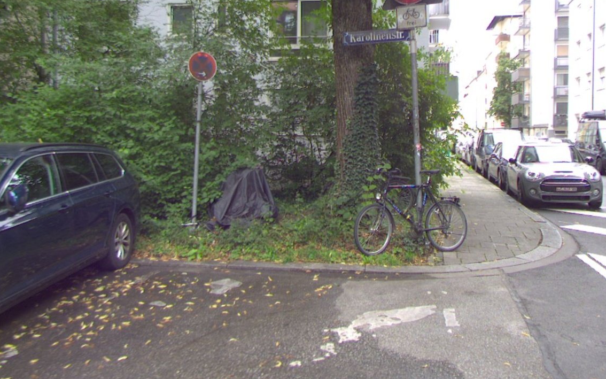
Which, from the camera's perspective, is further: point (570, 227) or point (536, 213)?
point (536, 213)

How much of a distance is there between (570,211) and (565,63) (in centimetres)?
4536

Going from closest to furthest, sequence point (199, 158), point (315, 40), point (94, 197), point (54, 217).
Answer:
point (54, 217), point (94, 197), point (199, 158), point (315, 40)

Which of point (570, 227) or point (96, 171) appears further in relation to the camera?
point (570, 227)

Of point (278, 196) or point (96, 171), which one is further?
point (278, 196)

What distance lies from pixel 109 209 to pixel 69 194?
746 mm

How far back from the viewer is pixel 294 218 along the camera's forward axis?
7834 mm

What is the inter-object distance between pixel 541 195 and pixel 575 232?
138 inches

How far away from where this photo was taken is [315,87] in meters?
10.3

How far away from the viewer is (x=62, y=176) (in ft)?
17.6

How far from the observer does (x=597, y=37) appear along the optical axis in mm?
36826

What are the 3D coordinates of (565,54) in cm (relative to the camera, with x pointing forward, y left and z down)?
(4997, -2523, -1248)

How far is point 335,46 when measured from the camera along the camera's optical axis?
7666 mm

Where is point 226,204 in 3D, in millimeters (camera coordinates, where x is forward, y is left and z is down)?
(7522, 1081, 192)

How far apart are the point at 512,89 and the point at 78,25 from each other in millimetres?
75192

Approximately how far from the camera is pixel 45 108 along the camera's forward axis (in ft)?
25.5

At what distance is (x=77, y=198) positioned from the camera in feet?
17.3

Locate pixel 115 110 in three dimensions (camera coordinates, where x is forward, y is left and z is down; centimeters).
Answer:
(864, 308, -126)

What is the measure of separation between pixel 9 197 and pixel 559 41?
5626 cm

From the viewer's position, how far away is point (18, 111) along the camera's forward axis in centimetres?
843

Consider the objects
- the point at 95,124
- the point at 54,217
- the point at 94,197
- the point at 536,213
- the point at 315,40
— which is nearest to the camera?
the point at 54,217

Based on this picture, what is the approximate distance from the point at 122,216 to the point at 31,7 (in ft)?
16.3

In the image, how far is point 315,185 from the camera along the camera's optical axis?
10.2 m
